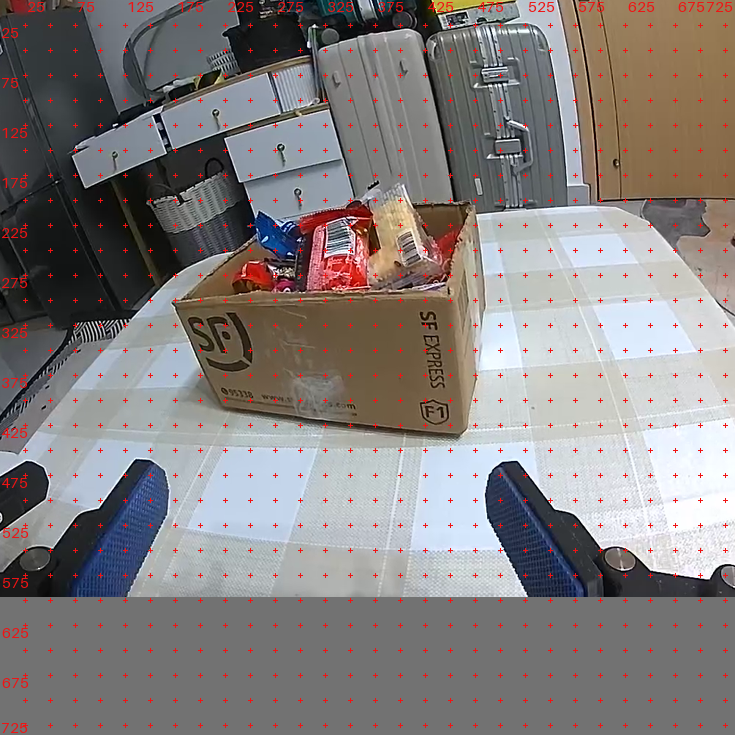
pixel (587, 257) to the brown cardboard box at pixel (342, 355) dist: 31 cm.
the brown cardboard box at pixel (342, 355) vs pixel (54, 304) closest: The brown cardboard box at pixel (342, 355).
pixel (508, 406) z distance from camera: 29 cm.
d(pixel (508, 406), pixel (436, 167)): 109 cm.
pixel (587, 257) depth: 44 cm.
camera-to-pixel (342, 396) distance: 29 cm.
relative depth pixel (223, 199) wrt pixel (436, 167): 22 cm.
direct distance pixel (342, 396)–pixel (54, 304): 199 cm.
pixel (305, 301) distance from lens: 26 cm.
